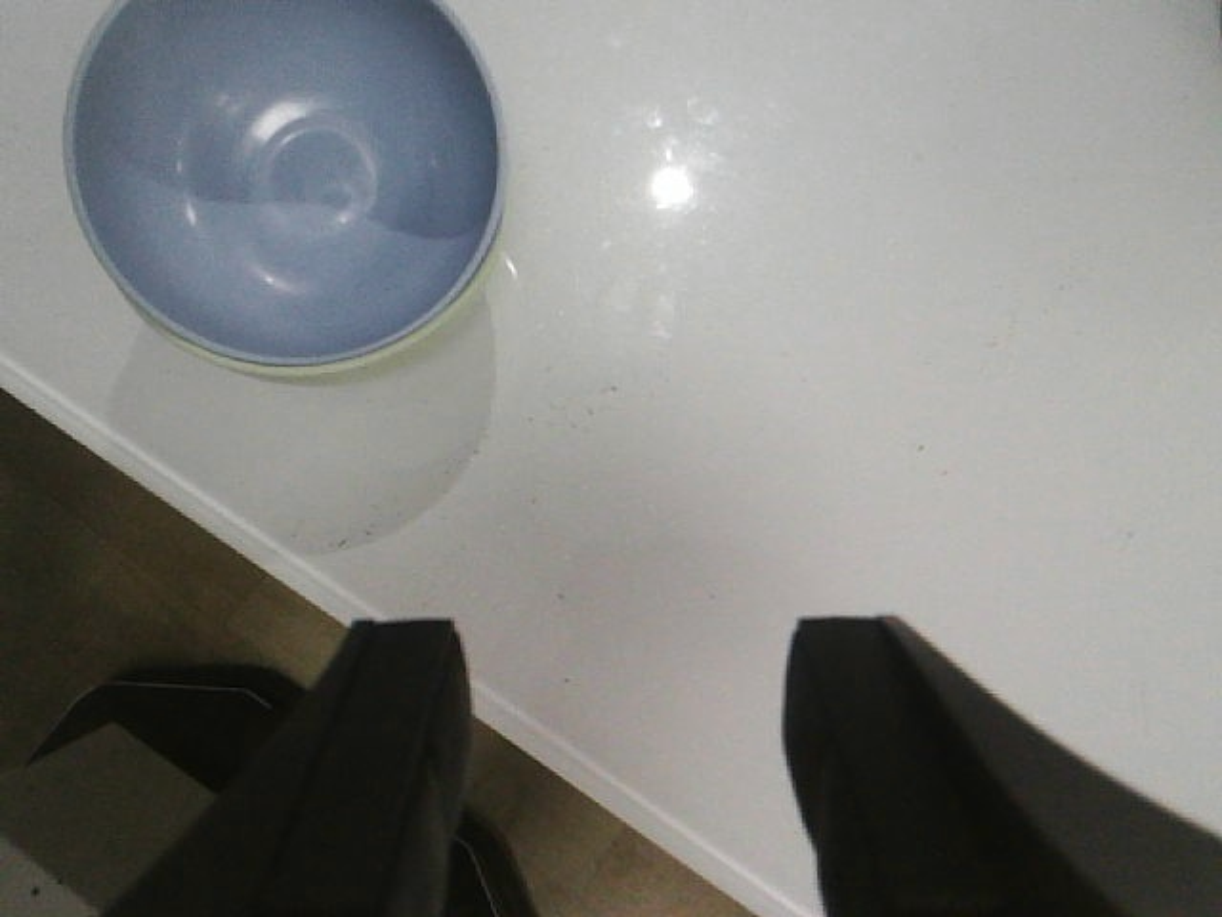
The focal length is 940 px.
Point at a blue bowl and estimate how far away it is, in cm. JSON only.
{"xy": [287, 161], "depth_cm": 35.0}
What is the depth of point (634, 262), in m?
0.374
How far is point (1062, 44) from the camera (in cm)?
41.5
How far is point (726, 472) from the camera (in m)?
0.350
